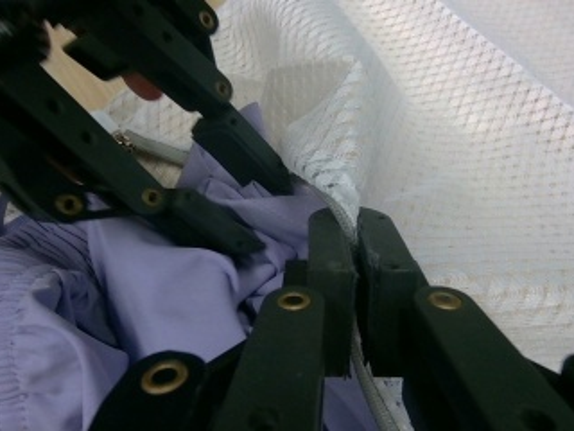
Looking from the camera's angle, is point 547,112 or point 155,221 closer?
point 155,221

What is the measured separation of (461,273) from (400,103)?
0.110m

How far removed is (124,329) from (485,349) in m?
0.141

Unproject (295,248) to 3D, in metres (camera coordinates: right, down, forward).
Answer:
(0.004, 0.014, 0.171)

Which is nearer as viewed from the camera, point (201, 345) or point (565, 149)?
point (201, 345)

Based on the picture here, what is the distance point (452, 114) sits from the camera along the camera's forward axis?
230 millimetres

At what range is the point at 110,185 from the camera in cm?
12.8

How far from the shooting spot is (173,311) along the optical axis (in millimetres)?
150

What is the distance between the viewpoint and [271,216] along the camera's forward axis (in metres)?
0.165

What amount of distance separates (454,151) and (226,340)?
164mm

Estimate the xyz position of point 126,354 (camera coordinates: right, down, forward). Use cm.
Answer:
(-6.3, 5.5, 15.8)

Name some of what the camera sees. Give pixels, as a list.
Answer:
- mesh bag (515, 169)

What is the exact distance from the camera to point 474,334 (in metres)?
0.060

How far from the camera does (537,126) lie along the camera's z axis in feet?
0.696

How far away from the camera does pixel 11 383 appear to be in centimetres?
13.4

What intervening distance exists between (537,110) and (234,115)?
17.5cm

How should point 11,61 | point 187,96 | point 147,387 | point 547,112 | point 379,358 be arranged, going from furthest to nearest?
point 547,112
point 187,96
point 11,61
point 379,358
point 147,387

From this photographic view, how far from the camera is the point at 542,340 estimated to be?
167 millimetres
